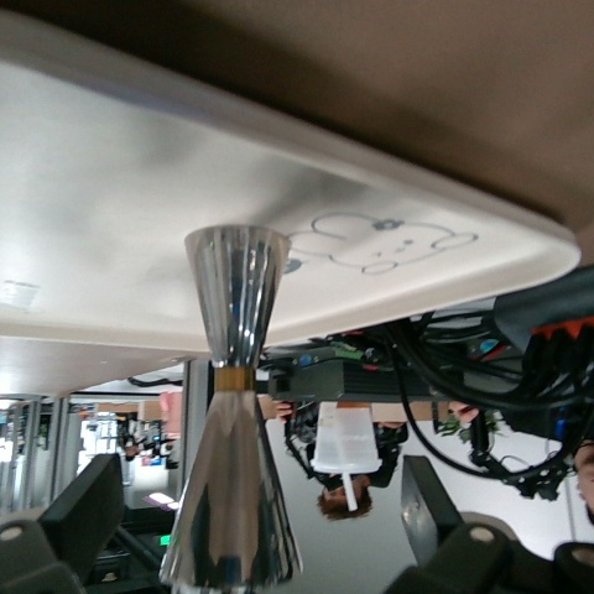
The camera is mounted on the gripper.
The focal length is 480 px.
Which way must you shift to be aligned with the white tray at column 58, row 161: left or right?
left
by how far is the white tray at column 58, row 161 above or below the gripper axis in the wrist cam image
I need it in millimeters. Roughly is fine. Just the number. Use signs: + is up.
102
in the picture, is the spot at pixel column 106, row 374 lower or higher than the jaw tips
higher
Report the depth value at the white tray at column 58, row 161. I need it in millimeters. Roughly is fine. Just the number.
123
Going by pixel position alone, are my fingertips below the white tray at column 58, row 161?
yes
